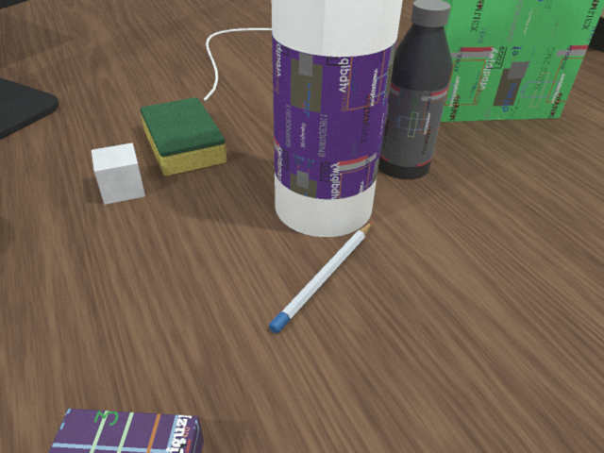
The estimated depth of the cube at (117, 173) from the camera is 16.9 in.
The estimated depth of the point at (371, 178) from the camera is 15.7 in.
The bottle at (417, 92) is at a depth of 16.7 in.
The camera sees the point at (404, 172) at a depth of 18.8 in.
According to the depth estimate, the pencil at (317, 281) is 14.4 in from the camera.
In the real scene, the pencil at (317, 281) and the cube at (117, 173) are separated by 8.0 in, point to point.
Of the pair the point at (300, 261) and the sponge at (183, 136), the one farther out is the sponge at (183, 136).
